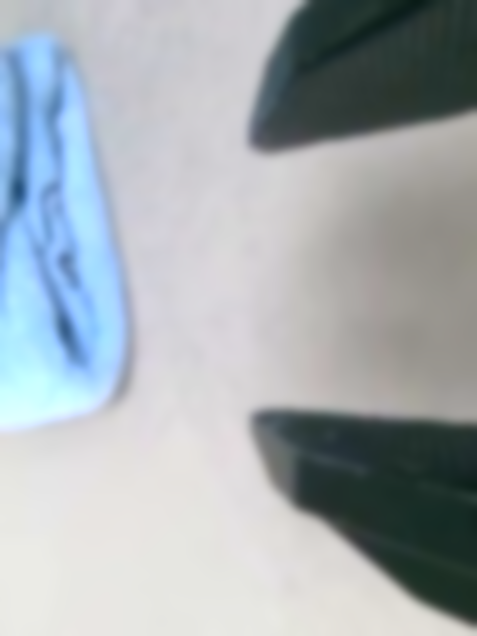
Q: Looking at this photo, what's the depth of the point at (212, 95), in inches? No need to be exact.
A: 8 inches
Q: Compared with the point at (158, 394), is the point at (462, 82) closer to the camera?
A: yes
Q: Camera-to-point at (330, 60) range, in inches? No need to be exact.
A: 3 inches
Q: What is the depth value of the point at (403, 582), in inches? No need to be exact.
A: 3 inches
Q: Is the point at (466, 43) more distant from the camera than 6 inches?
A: no
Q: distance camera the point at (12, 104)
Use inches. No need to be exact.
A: 9 inches
